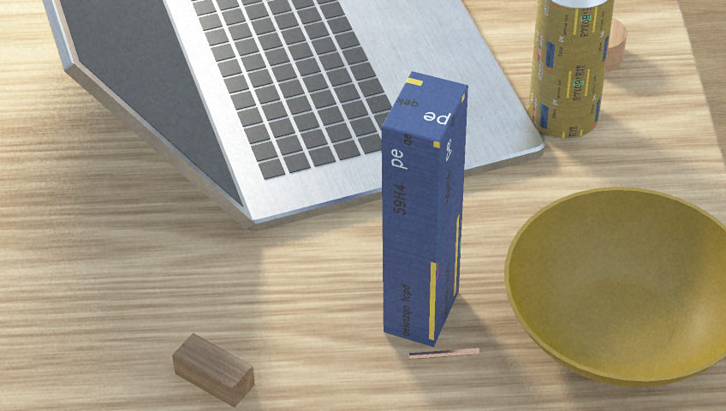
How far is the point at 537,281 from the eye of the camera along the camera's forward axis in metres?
1.056

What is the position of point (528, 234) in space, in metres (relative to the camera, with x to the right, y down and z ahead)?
(0.110, 0.019, 1.053)

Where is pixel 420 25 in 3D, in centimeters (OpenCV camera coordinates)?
(4.5, -14.2, 124.4)

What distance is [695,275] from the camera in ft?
3.481

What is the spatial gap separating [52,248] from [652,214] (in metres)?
0.416

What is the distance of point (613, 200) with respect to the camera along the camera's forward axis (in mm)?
1075

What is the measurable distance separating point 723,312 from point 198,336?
0.342 meters

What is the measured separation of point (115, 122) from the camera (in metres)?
1.192

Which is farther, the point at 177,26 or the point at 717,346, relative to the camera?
the point at 177,26

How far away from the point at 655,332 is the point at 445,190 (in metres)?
0.195

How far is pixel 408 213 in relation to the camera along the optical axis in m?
0.957

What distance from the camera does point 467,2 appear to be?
1.280 meters

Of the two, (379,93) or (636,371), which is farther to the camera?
(379,93)

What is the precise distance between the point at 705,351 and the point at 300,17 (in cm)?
43.1

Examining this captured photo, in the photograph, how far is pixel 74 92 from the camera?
3.988 ft

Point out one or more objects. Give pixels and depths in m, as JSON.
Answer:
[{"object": "block", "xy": [213, 370], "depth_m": 1.008}, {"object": "bowl", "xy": [622, 285], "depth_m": 1.072}]

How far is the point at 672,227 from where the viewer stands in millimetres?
1071

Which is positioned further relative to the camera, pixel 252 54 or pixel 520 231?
pixel 252 54
